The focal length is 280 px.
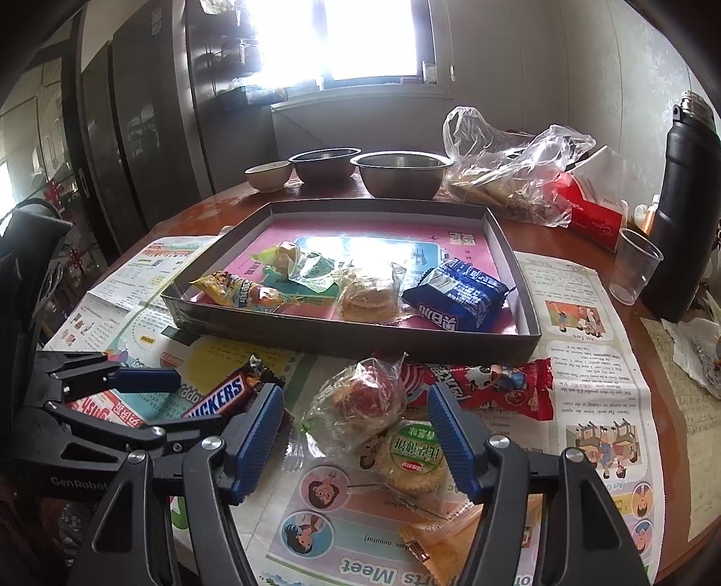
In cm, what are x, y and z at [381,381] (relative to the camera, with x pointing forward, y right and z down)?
(12.8, 1.1, 3.1)

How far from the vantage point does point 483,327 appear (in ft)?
0.58

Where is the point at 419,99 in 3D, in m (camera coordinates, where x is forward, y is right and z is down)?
(0.995, 0.292, -1.026)

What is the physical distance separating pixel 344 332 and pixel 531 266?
0.782ft

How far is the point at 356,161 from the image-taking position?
1.385ft

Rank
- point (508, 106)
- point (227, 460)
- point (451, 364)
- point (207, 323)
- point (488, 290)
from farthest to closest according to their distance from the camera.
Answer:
point (508, 106)
point (207, 323)
point (488, 290)
point (451, 364)
point (227, 460)

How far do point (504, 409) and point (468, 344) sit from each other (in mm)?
51

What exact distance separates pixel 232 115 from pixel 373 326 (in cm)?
122.9

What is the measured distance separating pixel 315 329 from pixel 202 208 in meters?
0.58

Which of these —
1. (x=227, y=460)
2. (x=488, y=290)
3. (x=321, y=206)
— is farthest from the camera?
(x=321, y=206)

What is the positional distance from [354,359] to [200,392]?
0.391ft

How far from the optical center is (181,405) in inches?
6.61

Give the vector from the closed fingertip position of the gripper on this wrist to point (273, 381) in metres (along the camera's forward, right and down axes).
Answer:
(0.041, -0.056, 0.006)

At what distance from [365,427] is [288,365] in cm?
8.9

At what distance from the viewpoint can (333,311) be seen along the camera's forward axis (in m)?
0.22

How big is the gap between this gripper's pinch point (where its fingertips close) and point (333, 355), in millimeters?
68

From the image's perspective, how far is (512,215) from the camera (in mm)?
367

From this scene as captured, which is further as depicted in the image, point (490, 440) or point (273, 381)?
point (273, 381)

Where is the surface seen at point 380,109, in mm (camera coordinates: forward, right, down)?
(1070, 108, -999)

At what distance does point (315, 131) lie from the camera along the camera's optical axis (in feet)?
3.92

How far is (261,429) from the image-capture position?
0.293 feet

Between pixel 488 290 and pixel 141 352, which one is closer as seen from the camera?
pixel 488 290

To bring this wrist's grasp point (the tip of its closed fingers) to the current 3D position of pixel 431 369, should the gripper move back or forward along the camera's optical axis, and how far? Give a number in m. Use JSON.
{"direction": "forward", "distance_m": 0.024}

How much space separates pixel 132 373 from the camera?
0.14m

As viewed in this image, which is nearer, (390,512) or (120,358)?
(390,512)

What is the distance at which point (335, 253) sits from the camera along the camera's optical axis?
11.36 inches

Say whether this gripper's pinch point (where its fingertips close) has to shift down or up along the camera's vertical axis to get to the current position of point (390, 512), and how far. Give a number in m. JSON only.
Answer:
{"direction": "down", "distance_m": 0.064}
